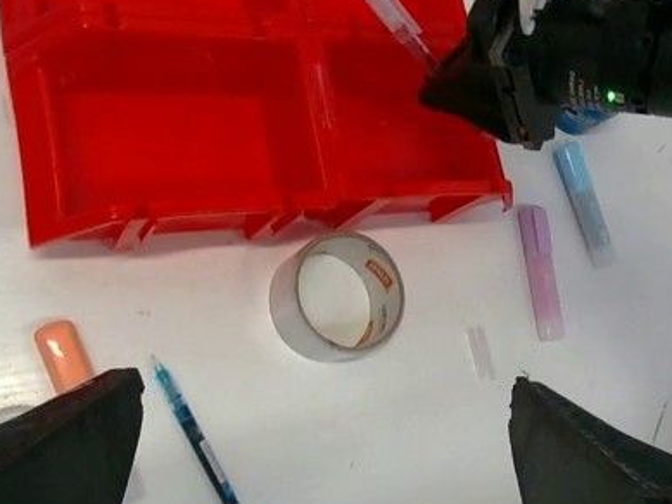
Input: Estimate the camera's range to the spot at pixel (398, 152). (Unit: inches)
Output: 21.9in or so.
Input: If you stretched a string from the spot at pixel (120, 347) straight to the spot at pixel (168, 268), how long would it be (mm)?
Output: About 62mm apart.
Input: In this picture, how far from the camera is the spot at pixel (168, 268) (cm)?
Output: Estimated at 45.4cm.
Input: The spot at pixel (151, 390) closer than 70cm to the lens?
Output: Yes
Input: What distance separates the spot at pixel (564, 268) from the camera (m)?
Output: Around 0.603m.
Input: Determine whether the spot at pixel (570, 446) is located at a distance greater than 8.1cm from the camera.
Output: Yes
